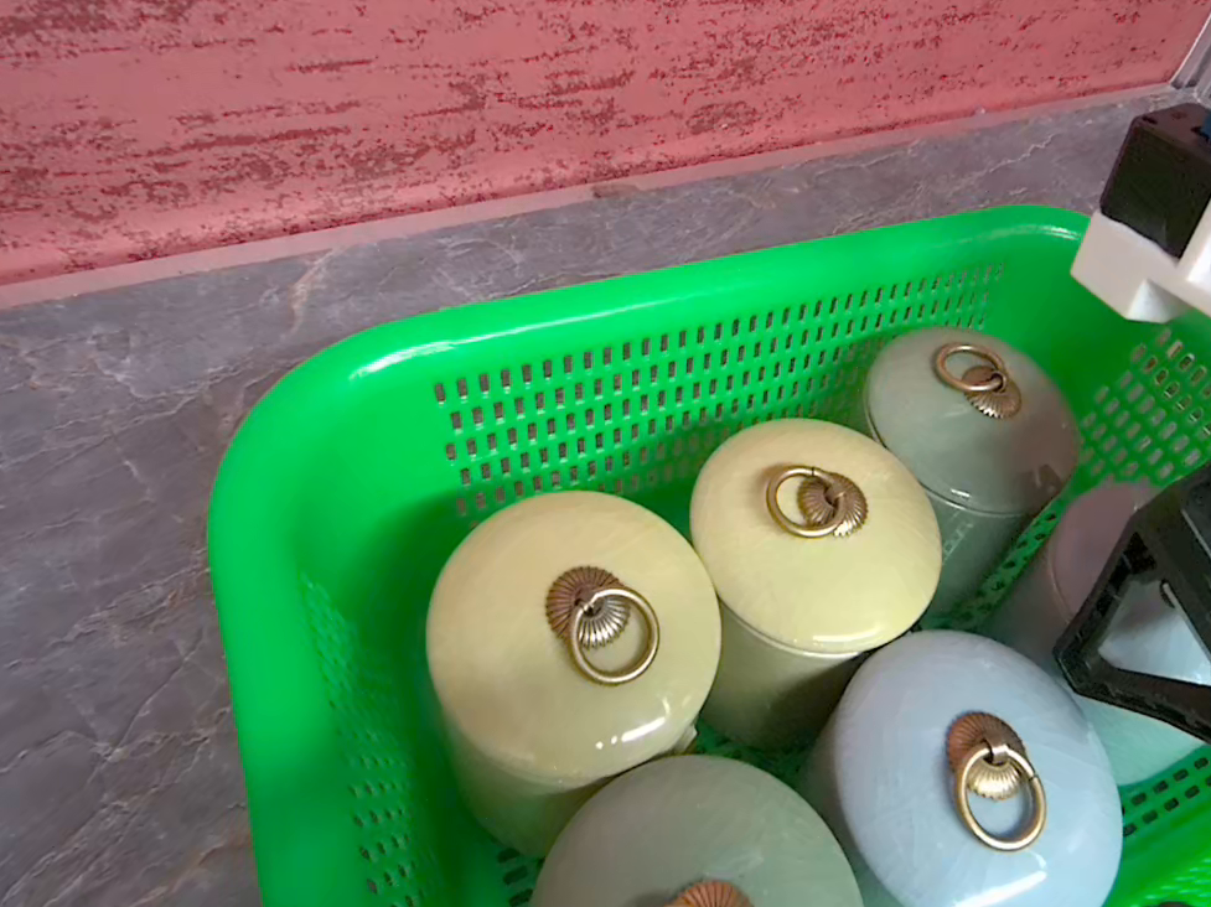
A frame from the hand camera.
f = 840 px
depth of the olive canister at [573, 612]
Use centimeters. Roughly 21.7 cm.
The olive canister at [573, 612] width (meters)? Roughly 0.081 m.
